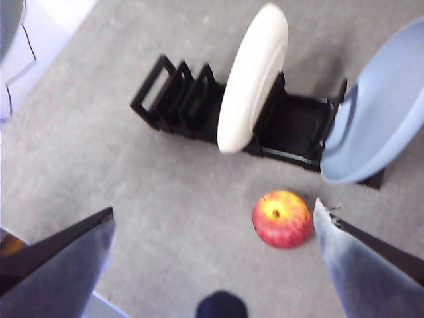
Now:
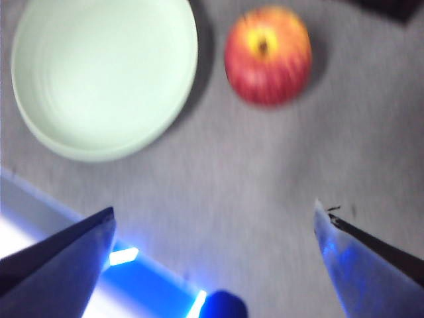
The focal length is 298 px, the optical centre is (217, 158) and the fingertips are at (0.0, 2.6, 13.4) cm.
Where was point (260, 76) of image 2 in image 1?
[274, 231]
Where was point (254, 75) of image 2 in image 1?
[271, 230]
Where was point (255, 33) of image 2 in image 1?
[270, 206]
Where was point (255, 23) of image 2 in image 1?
[270, 201]
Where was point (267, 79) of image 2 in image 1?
[279, 232]
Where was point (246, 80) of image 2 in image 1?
[267, 233]
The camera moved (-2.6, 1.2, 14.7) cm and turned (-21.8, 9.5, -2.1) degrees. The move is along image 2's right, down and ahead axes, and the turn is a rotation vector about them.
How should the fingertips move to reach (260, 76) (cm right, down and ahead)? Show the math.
Match in image 1: (274, 231)
Lens distortion: small
Corrected for the turn = (274, 231) rotated by (21.8, -9.5, 2.1) degrees = (222, 117)
Parallax in y = 117 − 76 = 41 px
Pixels from centre = 117 − 158 = -41 px
Depth = (focal length × move down − pixels from centre × move ahead) / parallax = (298 × 1.2 − (-41) × 14.7) / 41 = (357.6 − (-602.7)) / 41 = 960.3 / 41 = 23.4 cm
Right of the camera = (x − centre x) × depth / focal length = (260 − 217) × 23.4 / 298 = 3.4 cm
Down from the camera = (y − centre y) × depth / focal length = (76 − 158) × 23.4 / 298 = -6.4 cm
From the fingertips = (right, down, depth) − fingertips = (3.4, -6.4, 23.4) − (0.0, 2.6, 13.4) = (3.4, -9.0, 10.0) cm
Between the fingers? no
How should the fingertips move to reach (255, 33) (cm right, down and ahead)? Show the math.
Match in image 1: (270, 206)
Lens distortion: small
Corrected for the turn = (270, 206) rotated by (21.8, -9.5, 2.1) degrees = (220, 92)
Parallax in y = 92 − 33 = 59 px
Pixels from centre = 92 − 158 = -66 px
Depth = (focal length × move down − pixels from centre × move ahead) / parallax = (298 × 1.2 − (-66) × 14.7) / 59 = (357.6 − (-970.2)) / 59 = 1327.8 / 59 = 22.5 cm
Right of the camera = (x − centre x) × depth / focal length = (255 − 217) × 22.5 / 298 = 2.9 cm
Down from the camera = (y − centre y) × depth / focal length = (33 − 158) × 22.5 / 298 = -9.4 cm
From the fingertips = (right, down, depth) − fingertips = (2.9, -9.4, 22.5) − (0.0, 2.6, 13.4) = (2.9, -12.0, 9.1) cm
Between the fingers? no
